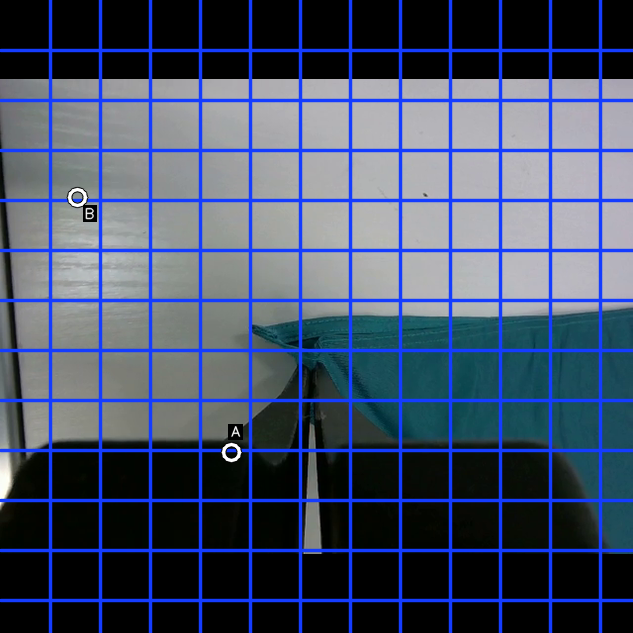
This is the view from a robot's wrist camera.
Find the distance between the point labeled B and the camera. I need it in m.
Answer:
0.126
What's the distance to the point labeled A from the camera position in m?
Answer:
0.034
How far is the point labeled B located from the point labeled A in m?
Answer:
0.127
